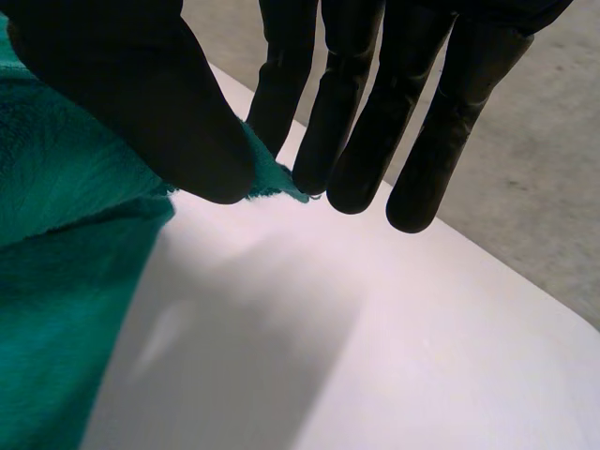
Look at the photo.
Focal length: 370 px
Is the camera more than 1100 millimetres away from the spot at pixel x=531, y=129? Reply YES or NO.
NO
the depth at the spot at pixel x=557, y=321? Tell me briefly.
I'd say 486 millimetres.
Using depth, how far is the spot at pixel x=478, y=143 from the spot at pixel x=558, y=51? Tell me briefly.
Close to 150 millimetres.
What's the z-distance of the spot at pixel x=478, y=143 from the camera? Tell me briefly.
About 560 millimetres from the camera.
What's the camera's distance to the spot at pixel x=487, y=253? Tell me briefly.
The depth is 565 millimetres.
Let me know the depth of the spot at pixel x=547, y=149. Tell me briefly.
I'd say 525 millimetres.
